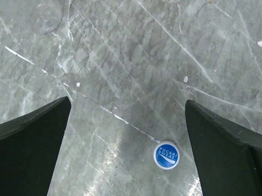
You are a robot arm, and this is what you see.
Width of the blue cap at pixel (166, 155) please. [millimetres] Answer in JSON.

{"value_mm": 28}

